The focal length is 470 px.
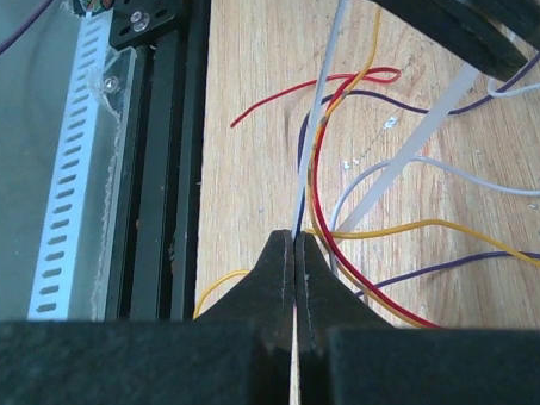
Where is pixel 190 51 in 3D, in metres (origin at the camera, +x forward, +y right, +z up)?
(0.316, -0.053, 0.101)

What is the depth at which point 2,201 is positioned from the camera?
376mm

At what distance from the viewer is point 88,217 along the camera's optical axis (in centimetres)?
31.1

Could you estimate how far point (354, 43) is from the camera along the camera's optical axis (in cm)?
24.8

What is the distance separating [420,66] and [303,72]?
0.220 ft

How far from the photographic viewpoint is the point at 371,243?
208 mm

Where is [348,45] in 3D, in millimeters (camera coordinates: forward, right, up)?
(250, 43, 85)

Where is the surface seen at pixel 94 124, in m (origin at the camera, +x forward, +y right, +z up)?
(0.339, -0.123, 0.055)

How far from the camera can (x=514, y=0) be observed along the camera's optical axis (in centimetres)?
7.6

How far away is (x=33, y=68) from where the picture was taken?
42.0 cm

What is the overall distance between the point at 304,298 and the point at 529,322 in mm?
118

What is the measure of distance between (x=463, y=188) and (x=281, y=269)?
118mm

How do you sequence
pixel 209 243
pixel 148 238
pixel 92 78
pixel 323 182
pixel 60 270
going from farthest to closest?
1. pixel 92 78
2. pixel 60 270
3. pixel 148 238
4. pixel 209 243
5. pixel 323 182

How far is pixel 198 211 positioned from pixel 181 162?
0.111ft

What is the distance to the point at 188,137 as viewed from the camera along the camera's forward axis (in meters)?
0.288

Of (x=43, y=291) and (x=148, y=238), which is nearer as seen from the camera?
(x=148, y=238)

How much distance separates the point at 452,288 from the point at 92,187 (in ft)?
0.777

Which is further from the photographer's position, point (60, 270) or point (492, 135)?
point (60, 270)

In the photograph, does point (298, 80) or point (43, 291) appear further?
point (43, 291)

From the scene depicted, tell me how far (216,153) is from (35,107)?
207mm

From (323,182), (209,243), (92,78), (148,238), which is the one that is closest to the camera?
(323,182)

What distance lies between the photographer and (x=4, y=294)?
0.336 m

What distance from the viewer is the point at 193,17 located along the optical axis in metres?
0.326
